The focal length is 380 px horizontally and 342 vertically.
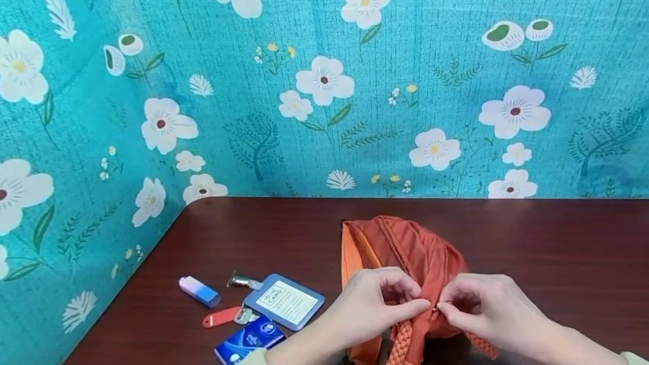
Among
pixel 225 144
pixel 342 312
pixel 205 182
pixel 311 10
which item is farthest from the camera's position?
pixel 205 182

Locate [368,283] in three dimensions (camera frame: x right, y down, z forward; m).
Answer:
(0.048, 0.119, 0.405)

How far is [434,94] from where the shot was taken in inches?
23.65

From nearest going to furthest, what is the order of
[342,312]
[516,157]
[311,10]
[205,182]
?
1. [342,312]
2. [311,10]
3. [516,157]
4. [205,182]

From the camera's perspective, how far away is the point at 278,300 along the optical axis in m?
0.592

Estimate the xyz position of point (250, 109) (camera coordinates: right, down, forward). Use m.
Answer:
(-0.125, -0.140, 0.670)

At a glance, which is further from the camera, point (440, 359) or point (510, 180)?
point (510, 180)

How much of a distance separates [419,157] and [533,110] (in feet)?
0.714

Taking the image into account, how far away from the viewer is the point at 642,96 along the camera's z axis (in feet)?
1.717

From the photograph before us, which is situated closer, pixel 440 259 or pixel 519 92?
pixel 440 259

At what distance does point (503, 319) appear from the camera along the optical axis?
353mm

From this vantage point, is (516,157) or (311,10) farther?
(516,157)

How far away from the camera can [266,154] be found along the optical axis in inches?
29.06

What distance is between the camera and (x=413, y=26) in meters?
0.529

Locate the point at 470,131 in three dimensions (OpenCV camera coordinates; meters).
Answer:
(0.261, -0.101, 0.644)

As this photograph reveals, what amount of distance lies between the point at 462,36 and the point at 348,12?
174 millimetres

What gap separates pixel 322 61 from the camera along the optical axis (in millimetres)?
576

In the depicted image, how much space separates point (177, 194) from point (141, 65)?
0.890 ft

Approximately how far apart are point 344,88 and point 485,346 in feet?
1.445

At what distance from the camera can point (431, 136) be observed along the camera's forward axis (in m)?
0.660

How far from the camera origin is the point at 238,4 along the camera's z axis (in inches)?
21.45

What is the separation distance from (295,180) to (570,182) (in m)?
0.542

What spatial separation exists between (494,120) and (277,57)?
1.246ft
